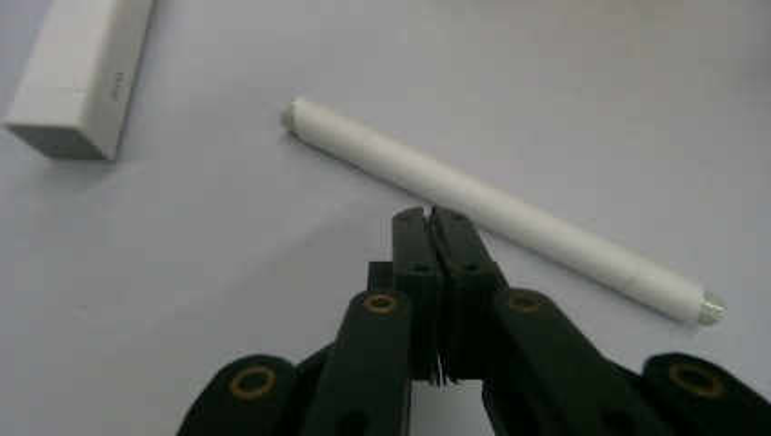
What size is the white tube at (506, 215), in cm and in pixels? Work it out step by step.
Real span ≈ 15.2 cm
Endpoints: (284, 110), (721, 317)
Span in pixels = √((721 - 284)² + (317 - 110)²) = 484 px
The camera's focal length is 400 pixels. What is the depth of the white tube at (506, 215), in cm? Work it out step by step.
Depth = focal length · real span / span in pixels = 400 · 15.2 / 484 = 12.6 cm
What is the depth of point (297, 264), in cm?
11.7
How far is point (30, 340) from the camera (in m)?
0.100
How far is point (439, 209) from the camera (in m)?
0.098
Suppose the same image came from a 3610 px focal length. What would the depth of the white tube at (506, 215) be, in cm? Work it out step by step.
Depth = focal length · real span / span in pixels = 3610 · 15.2 / 484 = 113.4 cm
